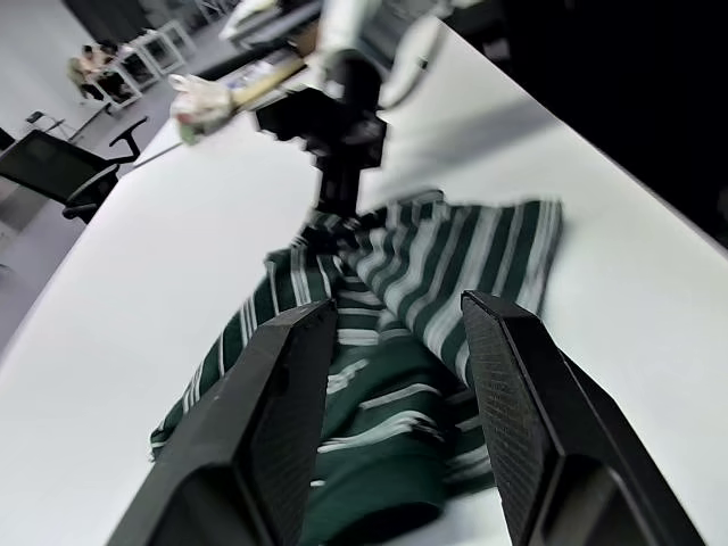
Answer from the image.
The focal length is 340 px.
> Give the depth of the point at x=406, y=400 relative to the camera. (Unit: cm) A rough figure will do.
around 19 centimetres
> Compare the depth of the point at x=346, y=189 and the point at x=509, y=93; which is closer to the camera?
the point at x=346, y=189
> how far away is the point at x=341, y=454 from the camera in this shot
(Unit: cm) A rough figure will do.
around 18 centimetres
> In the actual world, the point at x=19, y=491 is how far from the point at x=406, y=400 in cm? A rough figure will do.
around 38 centimetres
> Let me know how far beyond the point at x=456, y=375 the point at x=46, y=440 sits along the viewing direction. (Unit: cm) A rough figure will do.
around 14 centimetres
